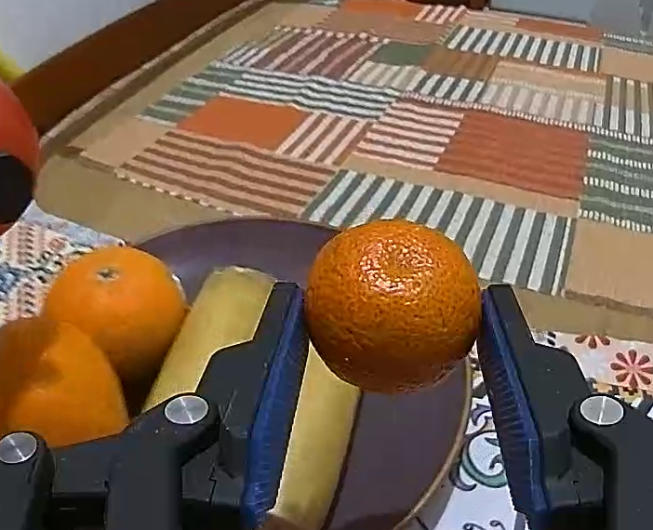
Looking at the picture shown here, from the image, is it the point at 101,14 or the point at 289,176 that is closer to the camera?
the point at 289,176

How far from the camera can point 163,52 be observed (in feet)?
3.403

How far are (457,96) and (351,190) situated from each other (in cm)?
29.1

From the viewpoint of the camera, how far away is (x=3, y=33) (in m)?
1.271

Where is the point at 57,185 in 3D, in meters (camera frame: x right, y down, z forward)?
(-0.374, -0.096, 0.731)

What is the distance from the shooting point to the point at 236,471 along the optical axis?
0.078 meters

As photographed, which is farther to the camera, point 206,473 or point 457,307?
point 457,307

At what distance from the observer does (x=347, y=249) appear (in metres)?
0.115

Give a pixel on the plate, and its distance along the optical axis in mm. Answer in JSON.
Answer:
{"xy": [405, 468], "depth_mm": 193}

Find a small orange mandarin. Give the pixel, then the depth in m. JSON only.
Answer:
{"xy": [395, 305], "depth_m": 0.106}

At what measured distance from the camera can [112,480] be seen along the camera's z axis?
71mm

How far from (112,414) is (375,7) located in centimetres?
118.3

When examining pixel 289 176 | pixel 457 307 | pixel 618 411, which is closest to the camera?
pixel 618 411

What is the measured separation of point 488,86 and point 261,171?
402 millimetres

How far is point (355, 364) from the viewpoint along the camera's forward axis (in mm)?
111

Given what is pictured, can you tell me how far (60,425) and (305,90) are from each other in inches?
31.35

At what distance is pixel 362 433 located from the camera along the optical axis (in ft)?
0.713

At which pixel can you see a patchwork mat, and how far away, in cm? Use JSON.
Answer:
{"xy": [498, 132], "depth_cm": 75.3}

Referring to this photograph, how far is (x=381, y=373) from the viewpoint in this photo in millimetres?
110

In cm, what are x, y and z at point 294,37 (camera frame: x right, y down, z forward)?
(-6.8, -43.8, 105.9)
